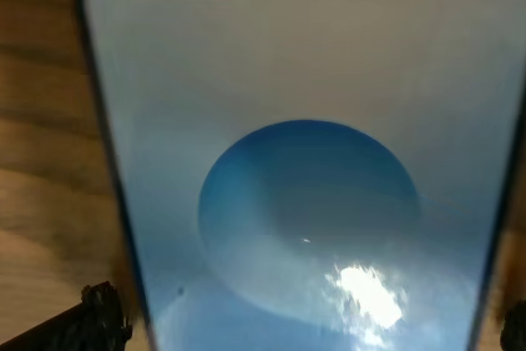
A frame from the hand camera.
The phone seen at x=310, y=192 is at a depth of 7.6 centimeters.
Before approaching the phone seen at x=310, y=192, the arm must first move 0.0 centimeters to the right and 3.7 centimeters up.
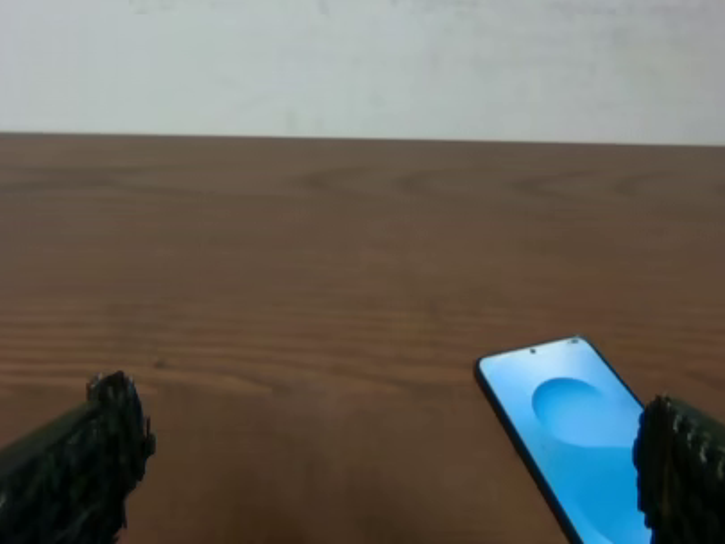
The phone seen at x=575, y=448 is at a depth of 28.6 centimeters.
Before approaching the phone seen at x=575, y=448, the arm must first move 9.2 centimeters to the right and 15.4 centimeters down.
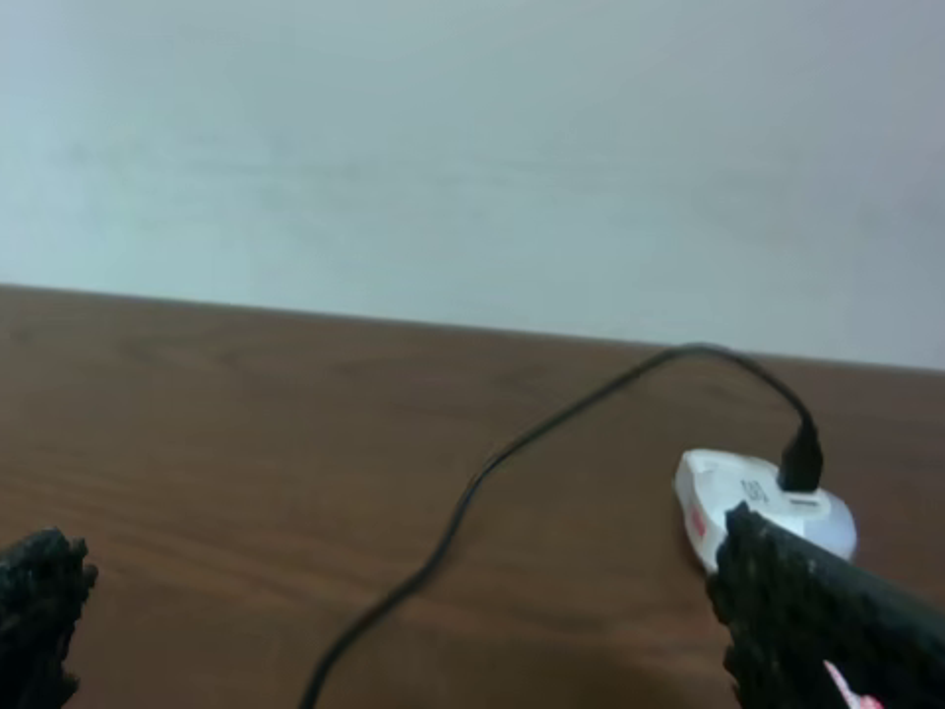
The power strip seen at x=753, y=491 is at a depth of 31.6 centimeters.
